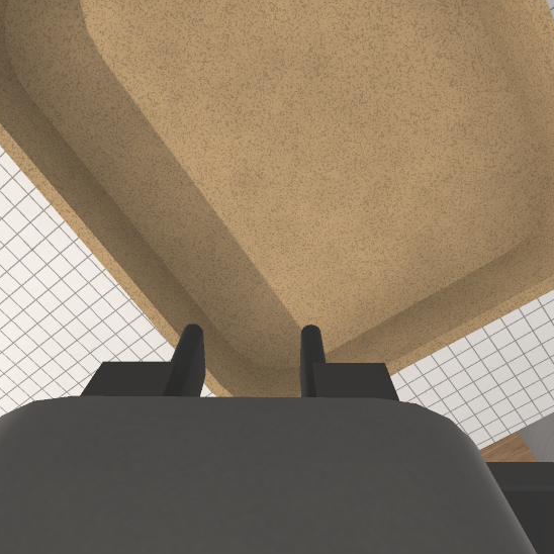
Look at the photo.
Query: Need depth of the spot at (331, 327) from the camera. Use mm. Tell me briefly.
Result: Seen from the camera, the spot at (331, 327) lies at a depth of 274mm.
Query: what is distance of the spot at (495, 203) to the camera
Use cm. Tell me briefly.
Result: The spot at (495, 203) sits 24cm from the camera.
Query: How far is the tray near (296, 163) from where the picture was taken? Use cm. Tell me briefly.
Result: The range from the camera to the tray near (296, 163) is 24cm.
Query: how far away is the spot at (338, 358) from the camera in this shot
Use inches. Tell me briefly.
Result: From where the picture was taken, the spot at (338, 358) is about 11in away.
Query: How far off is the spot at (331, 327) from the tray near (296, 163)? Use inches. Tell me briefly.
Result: The estimated distance from the spot at (331, 327) to the tray near (296, 163) is 4in.
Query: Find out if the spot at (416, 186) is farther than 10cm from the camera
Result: Yes
